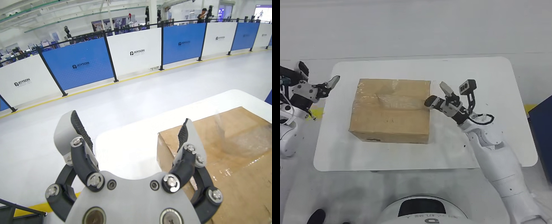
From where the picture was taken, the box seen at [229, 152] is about 0.21 m away.
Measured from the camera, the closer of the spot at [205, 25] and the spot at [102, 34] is the spot at [102, 34].
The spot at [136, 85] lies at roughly 2.52 m from the camera.
